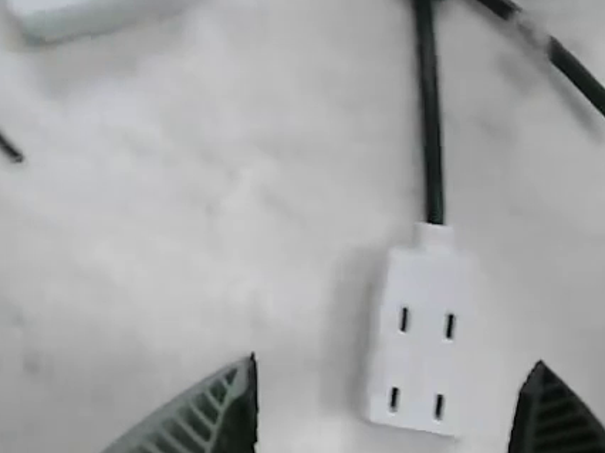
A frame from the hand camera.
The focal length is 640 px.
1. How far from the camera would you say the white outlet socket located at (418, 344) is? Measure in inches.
Looks like 7.3in.
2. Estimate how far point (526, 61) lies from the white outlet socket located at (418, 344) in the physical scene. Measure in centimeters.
8.5cm or so.
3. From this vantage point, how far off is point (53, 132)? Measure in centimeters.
Maybe 19.9cm.
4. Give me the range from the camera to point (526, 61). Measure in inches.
That's 7.1in.
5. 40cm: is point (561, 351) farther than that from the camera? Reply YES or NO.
NO
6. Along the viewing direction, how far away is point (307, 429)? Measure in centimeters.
Around 19.1cm.
